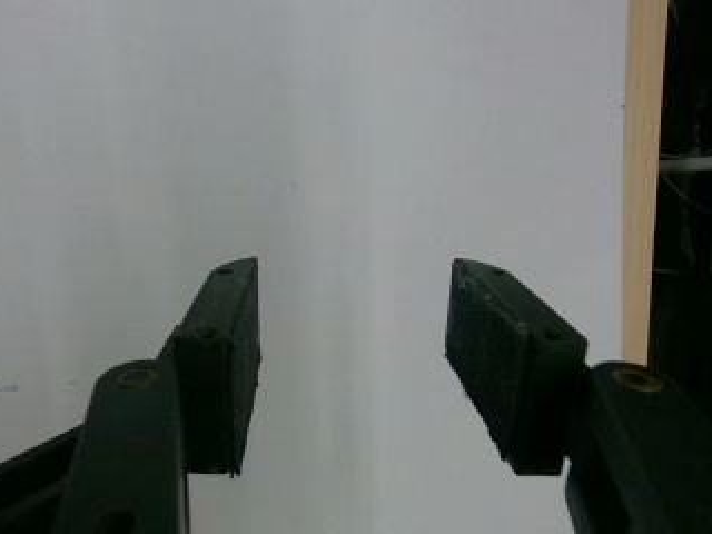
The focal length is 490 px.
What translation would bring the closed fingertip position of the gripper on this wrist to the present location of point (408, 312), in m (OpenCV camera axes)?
(0.028, 0.017, 0.138)

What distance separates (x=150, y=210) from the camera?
0.567 ft

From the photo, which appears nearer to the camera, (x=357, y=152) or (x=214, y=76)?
(x=214, y=76)

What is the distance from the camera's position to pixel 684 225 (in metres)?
1.76

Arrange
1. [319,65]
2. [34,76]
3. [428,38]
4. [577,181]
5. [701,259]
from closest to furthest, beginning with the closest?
[34,76] < [319,65] < [428,38] < [577,181] < [701,259]

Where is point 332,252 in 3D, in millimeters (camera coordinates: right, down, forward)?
(-11, -7, 221)

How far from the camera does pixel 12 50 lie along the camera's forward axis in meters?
0.14

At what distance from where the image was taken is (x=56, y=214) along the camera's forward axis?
0.509 ft

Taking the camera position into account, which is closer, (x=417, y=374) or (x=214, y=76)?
(x=214, y=76)

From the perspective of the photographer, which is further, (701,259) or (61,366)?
(701,259)

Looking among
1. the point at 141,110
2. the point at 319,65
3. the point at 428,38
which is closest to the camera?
the point at 141,110

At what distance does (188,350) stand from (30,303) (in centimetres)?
11.9

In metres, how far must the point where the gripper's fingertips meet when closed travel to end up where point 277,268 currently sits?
0.10

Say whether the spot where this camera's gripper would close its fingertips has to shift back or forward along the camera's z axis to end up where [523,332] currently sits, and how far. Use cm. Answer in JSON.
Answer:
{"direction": "back", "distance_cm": 3.8}

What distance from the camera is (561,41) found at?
308 millimetres

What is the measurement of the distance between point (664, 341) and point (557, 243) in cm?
77.3

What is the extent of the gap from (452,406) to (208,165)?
186 millimetres

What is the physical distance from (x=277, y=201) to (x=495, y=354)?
0.457ft

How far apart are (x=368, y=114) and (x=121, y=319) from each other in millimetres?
140

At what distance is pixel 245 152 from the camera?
19.3 centimetres

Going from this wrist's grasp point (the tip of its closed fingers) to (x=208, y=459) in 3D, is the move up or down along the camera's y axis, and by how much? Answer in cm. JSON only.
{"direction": "down", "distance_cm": 2.3}

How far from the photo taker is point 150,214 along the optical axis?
0.567ft

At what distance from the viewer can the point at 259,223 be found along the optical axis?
7.83 inches

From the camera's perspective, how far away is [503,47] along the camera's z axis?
0.911 feet

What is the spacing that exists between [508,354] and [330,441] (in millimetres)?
170

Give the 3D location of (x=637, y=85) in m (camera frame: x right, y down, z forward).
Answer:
(0.221, -0.144, 0.401)

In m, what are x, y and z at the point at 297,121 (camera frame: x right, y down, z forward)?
(-0.025, -0.062, 0.205)
